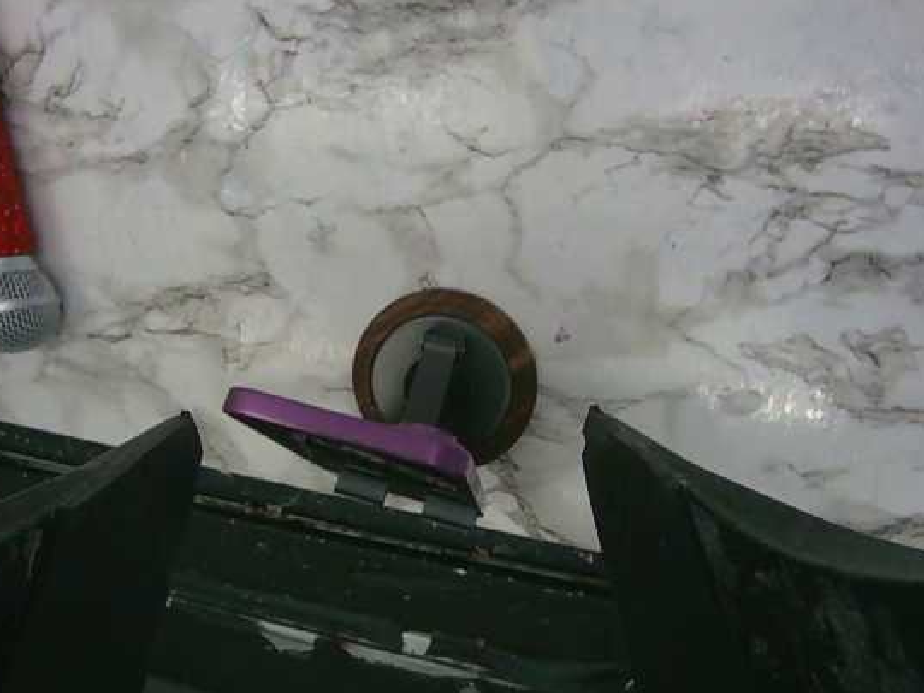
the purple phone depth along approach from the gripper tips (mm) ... 6
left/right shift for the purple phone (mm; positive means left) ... -6
